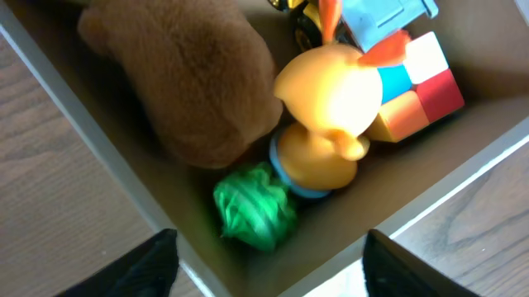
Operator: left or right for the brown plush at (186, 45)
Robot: left
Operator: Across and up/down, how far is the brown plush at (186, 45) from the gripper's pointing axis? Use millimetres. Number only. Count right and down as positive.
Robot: -30, -63
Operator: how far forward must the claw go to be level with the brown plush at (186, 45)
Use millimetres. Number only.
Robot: 40
